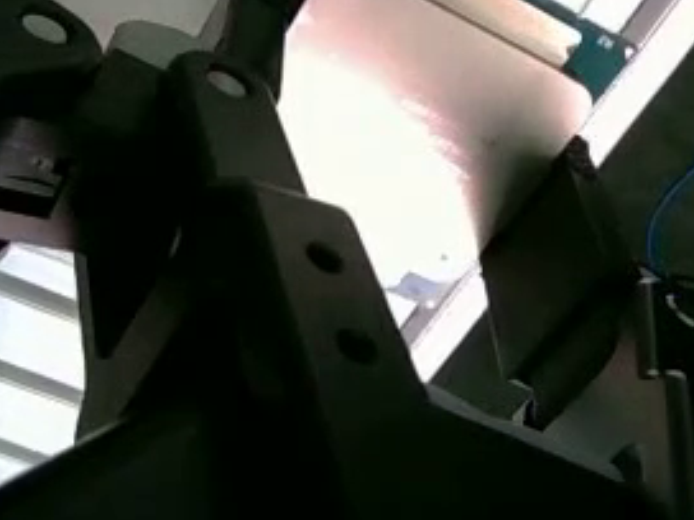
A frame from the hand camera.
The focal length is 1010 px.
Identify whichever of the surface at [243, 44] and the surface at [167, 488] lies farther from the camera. surface at [243, 44]
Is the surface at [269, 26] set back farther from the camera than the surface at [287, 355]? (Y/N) Y.
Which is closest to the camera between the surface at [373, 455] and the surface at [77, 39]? surface at [373, 455]
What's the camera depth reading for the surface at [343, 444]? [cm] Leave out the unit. 7.1
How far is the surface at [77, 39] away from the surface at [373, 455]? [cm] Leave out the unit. 6.2
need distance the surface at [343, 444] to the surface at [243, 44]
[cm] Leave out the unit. 7.4
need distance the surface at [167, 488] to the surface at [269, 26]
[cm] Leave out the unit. 7.9
